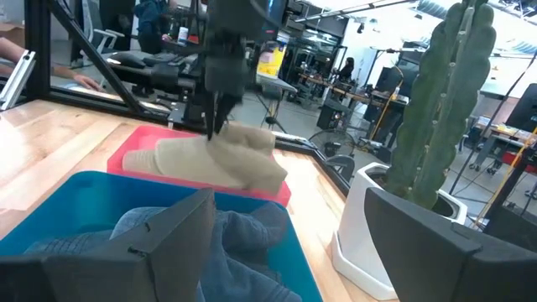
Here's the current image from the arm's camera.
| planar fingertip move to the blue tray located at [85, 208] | Left: 22.8cm; down: 11.9cm. |
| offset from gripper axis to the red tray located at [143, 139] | Left: 22.8cm; down: 8.9cm. |
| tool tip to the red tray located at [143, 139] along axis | 35.0cm. |
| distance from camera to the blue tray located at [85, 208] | 32.0cm. |
